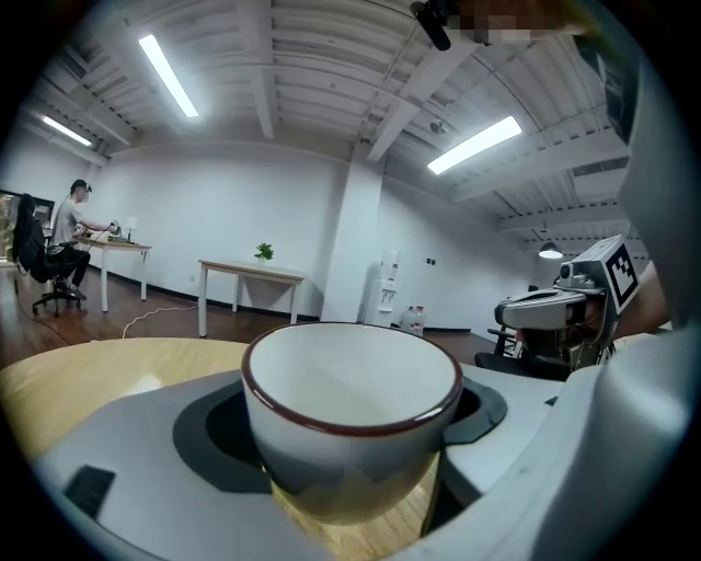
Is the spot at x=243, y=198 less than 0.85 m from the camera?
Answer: no
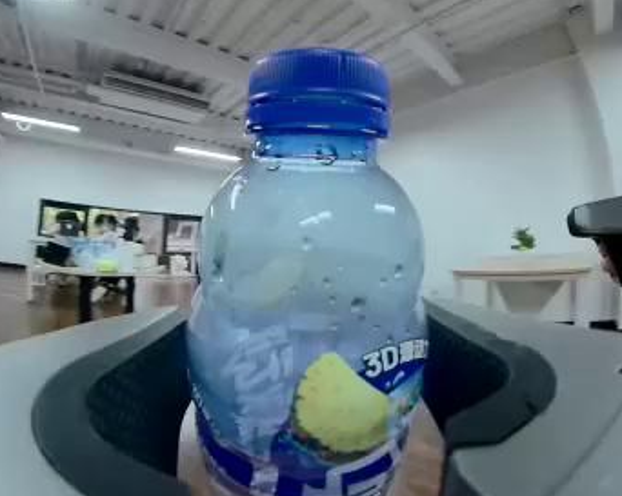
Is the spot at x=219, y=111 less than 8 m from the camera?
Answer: yes
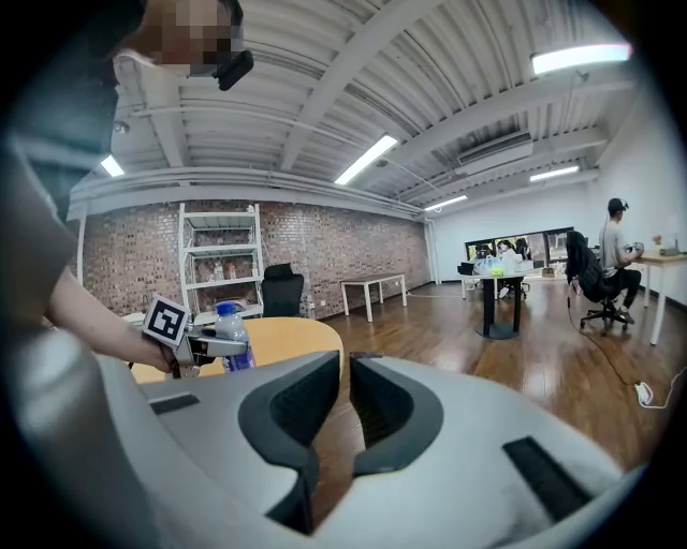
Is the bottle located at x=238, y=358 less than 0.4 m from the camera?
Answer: yes
